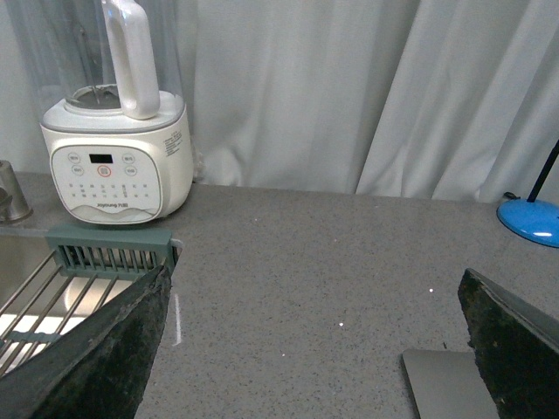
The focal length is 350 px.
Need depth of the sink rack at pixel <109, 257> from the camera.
about 581 mm
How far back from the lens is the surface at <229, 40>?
about 582 mm
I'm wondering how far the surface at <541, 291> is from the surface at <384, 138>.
about 343 mm
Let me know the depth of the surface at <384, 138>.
about 638 mm
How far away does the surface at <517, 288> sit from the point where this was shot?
about 504 mm
